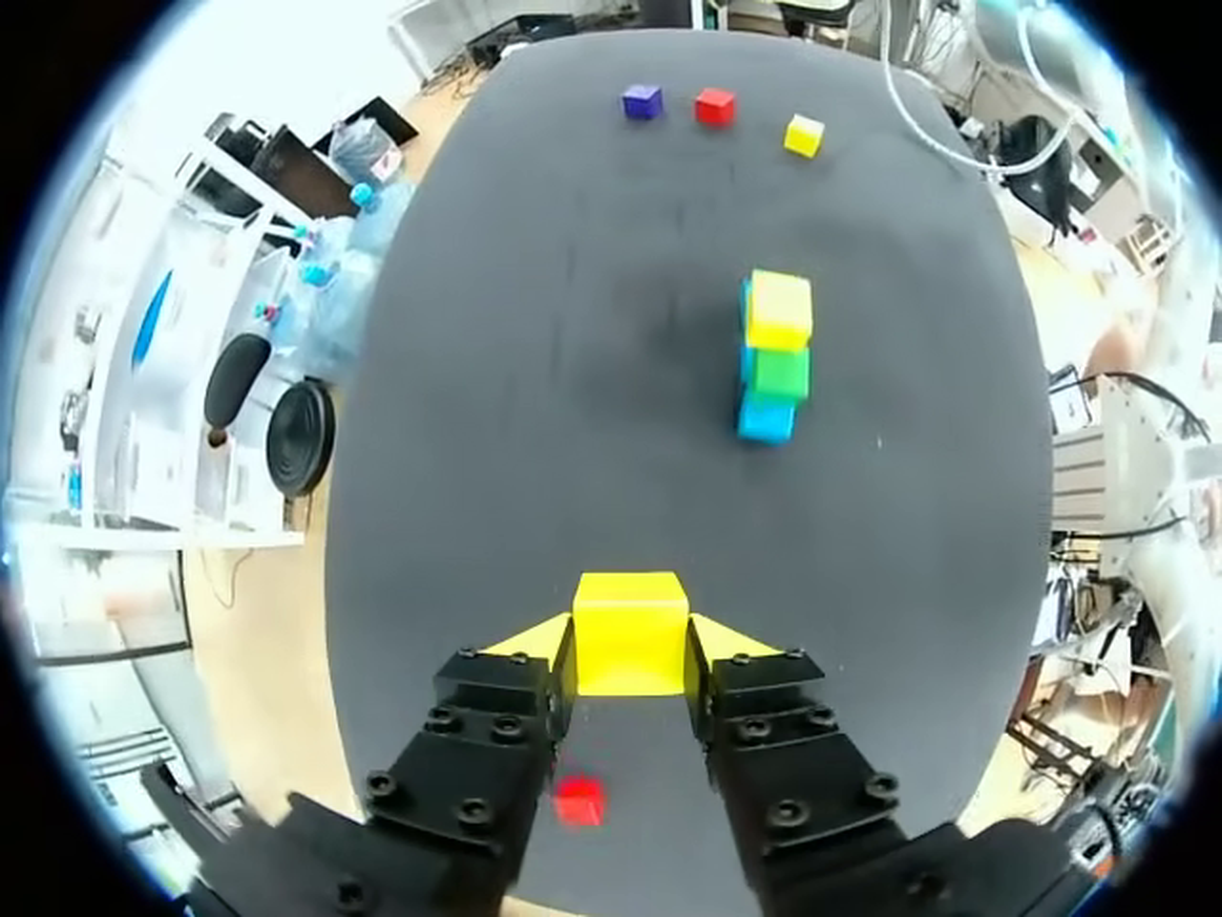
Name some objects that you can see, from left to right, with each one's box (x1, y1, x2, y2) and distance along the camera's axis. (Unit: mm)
1. black round lid: [265, 378, 336, 497], 802 mm
2. clear plastic water bottle: [302, 250, 378, 382], 909 mm
3. clear plastic water bottle: [348, 180, 414, 258], 831 mm
4. red cube: [554, 776, 605, 827], 219 mm
5. blue cube: [737, 394, 796, 445], 231 mm
6. green cube: [748, 348, 810, 403], 203 mm

